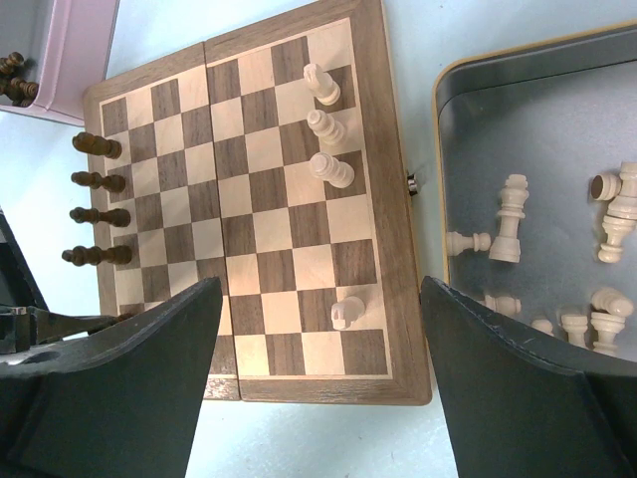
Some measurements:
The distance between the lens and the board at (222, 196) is 30 cm.
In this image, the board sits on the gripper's left.
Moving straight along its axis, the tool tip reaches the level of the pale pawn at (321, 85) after 15 cm.
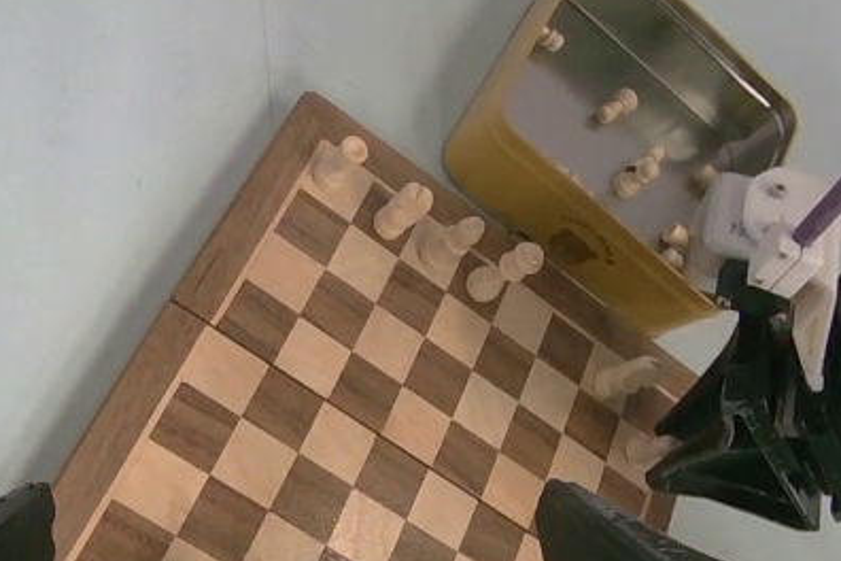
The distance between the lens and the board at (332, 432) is 38 cm.
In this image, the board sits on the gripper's right.
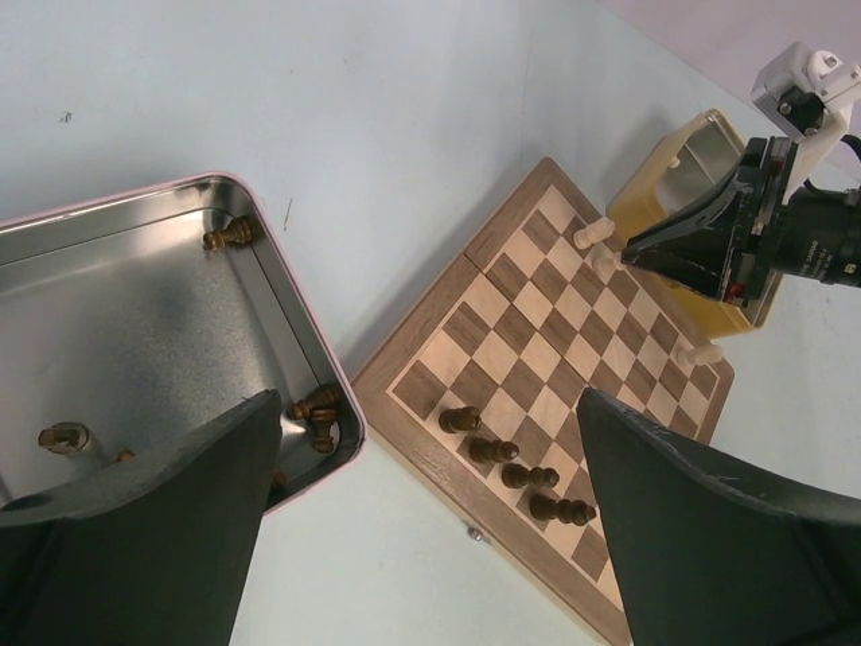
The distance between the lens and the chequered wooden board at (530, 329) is 40 cm.
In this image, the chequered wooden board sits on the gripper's right.
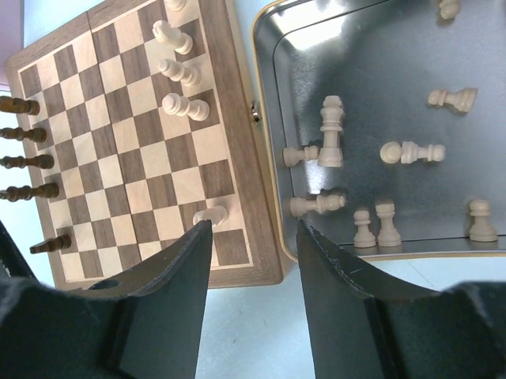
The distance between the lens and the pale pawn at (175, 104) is 22 cm.
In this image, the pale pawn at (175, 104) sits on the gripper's left.
